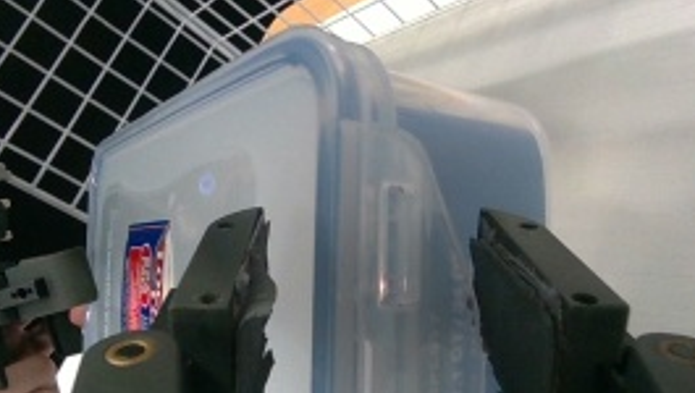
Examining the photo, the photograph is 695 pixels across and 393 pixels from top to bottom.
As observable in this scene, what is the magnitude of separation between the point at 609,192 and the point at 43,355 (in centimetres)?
25.6

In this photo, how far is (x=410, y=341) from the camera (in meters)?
0.10

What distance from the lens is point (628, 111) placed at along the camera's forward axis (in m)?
0.17

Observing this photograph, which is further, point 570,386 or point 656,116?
point 656,116

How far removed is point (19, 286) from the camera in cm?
22.4

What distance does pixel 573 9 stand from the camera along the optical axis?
0.22 m

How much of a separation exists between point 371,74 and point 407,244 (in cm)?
3.0

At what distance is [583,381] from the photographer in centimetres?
7.3

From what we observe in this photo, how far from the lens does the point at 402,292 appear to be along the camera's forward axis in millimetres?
96

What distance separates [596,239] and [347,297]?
9.5 cm

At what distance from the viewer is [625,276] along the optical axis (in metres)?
0.15

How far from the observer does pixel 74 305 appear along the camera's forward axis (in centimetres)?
22.4

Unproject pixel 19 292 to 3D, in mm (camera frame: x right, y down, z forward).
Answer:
(-134, 39, 224)

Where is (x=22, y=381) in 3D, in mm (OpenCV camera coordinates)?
(-152, 87, 255)

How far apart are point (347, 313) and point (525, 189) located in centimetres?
6.5

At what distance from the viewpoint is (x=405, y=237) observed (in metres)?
0.10

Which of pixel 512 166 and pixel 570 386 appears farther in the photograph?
pixel 512 166

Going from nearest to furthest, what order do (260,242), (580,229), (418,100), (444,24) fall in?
1. (260,242)
2. (418,100)
3. (580,229)
4. (444,24)

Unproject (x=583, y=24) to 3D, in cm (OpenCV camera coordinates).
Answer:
(8.3, -6.0, 20.7)

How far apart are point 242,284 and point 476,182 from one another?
2.43 inches

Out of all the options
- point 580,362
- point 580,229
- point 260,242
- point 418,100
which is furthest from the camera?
point 580,229

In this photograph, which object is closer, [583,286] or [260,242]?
[583,286]
